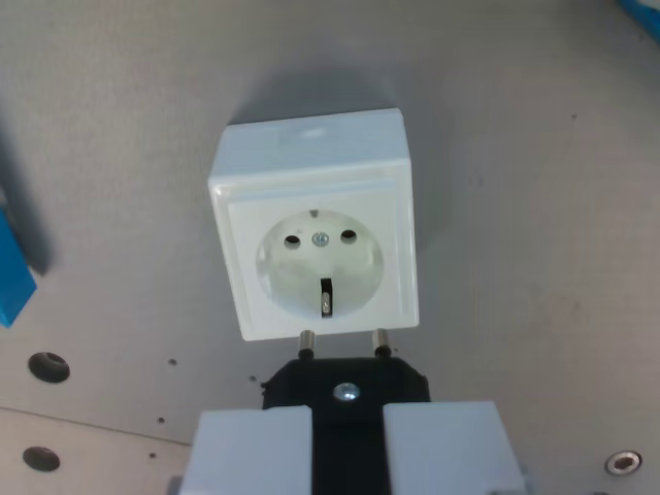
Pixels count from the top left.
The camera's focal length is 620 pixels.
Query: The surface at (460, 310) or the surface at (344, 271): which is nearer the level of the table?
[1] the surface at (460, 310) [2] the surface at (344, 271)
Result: [1]
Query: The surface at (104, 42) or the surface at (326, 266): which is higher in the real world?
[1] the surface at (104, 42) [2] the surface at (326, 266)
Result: [2]
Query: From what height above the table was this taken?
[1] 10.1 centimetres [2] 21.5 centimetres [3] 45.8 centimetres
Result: [2]
